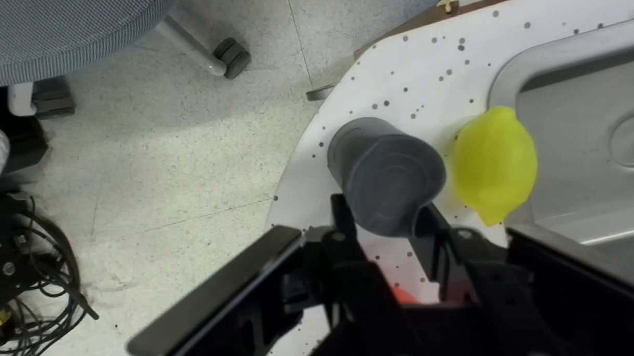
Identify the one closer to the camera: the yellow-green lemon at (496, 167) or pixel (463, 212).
yellow-green lemon at (496, 167)

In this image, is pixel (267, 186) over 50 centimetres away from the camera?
yes

